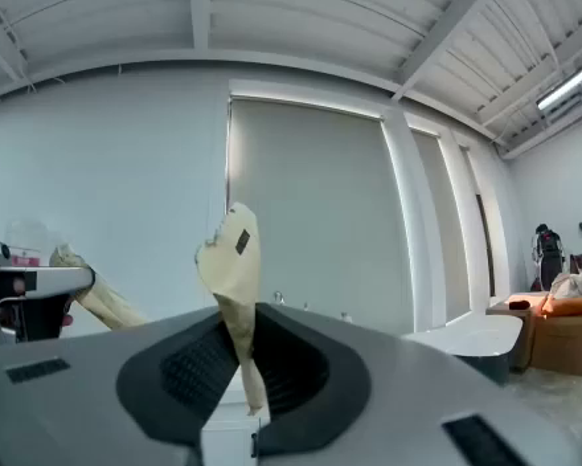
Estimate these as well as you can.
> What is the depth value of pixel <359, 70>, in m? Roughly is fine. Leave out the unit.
1.46
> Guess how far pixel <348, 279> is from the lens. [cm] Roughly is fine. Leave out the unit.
146
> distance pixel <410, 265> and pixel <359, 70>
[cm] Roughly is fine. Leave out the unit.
177
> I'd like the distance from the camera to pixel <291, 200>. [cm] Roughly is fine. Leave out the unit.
141
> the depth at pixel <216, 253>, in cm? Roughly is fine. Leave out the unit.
9
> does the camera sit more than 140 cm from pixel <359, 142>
Yes
